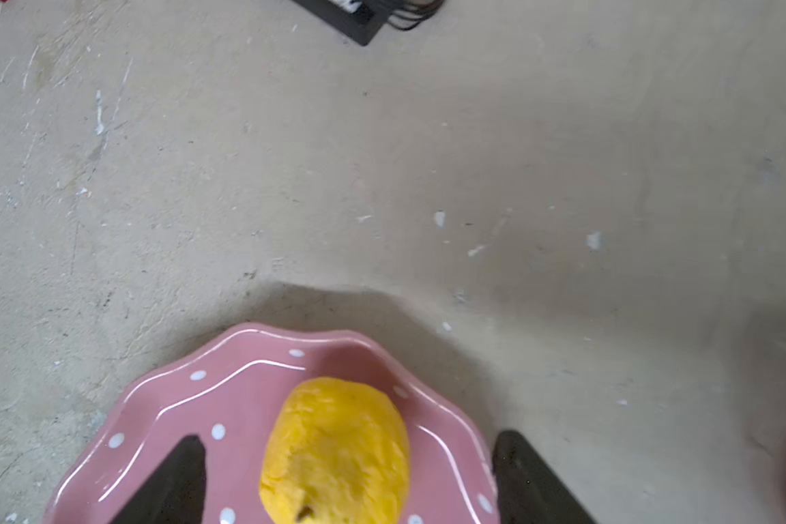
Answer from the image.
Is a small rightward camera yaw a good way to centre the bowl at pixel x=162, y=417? No.
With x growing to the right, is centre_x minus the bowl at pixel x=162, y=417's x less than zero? No.
